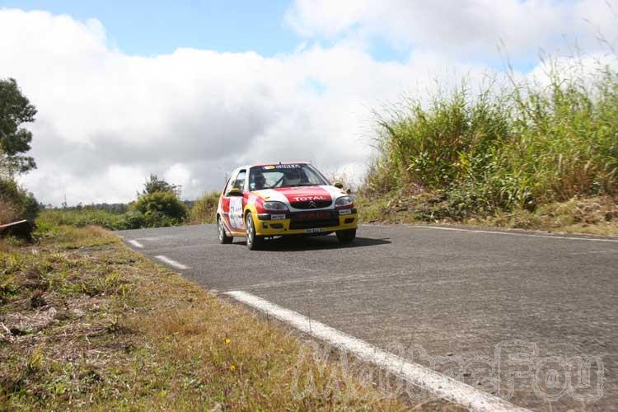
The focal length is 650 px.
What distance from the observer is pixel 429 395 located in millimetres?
2850

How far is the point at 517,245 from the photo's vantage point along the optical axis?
845cm

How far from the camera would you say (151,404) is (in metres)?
2.83

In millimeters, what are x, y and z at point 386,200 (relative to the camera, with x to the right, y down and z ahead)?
(1906, -131, 15961)

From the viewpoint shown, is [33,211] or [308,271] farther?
[33,211]

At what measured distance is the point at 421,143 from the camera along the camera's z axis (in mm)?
14789

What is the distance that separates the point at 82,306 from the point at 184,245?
757 cm

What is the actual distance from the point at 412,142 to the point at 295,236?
5134 millimetres

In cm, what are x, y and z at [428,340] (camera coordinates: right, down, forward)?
(70, 79, 380)

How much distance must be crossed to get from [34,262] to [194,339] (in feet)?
14.9

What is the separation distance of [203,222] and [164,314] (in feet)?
97.4

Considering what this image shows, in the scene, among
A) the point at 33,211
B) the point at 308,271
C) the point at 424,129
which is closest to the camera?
the point at 308,271

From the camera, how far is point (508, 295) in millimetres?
5121

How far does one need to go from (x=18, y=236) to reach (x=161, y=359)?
1360cm

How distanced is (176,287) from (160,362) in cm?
284

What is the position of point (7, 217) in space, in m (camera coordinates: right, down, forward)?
(-9.28, 0.37, 20.09)

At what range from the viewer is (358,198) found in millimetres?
17750

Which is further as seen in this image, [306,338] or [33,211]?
[33,211]

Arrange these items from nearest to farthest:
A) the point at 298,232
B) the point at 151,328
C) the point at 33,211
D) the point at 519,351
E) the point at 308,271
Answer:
the point at 519,351 < the point at 151,328 < the point at 308,271 < the point at 298,232 < the point at 33,211

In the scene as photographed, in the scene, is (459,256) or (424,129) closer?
(459,256)

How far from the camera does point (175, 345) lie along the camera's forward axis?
148 inches

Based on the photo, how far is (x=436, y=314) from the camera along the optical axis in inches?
179

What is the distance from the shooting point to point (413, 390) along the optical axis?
291 cm
